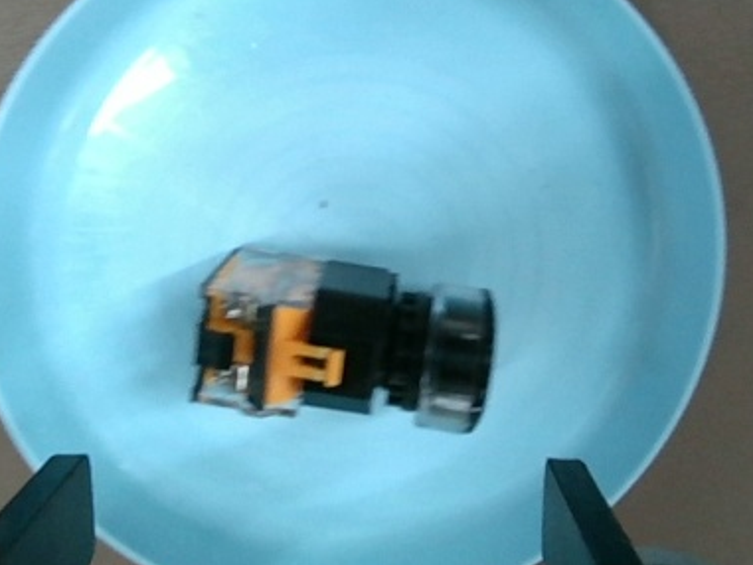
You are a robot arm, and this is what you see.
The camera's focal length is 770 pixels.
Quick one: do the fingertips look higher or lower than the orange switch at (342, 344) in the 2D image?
The fingertips are lower in the 2D image.
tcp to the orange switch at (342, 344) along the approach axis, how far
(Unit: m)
0.011 metres from the fingertips.
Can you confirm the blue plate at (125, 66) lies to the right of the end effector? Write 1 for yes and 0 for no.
0
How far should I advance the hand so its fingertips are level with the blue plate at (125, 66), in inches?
Looks like 1.0 inches.
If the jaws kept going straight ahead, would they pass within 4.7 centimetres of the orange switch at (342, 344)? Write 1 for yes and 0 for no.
1
